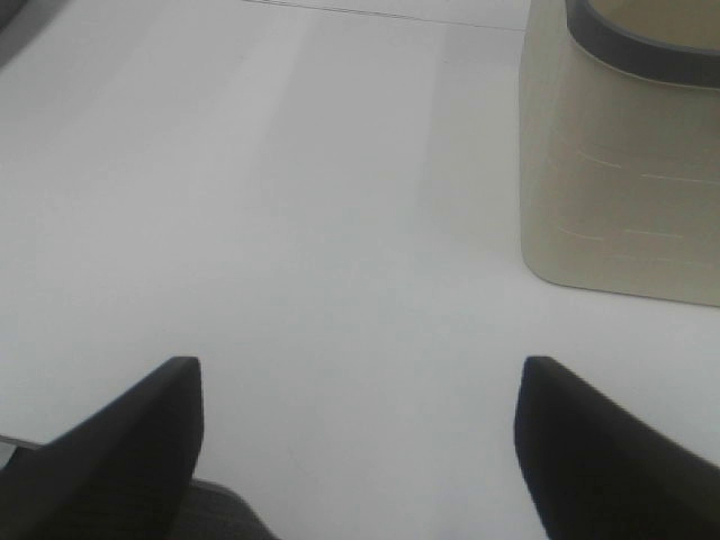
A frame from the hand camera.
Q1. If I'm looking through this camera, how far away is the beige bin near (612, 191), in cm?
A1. Looks like 34.0 cm.

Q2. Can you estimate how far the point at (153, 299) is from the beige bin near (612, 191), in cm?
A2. Looks like 32.1 cm.

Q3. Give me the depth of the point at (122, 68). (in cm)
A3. Roughly 60.1 cm from the viewpoint.

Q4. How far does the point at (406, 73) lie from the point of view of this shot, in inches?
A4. The depth is 23.7 in.

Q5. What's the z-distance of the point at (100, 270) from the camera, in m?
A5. It's 0.433 m away.

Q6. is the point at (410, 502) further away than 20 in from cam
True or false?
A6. False

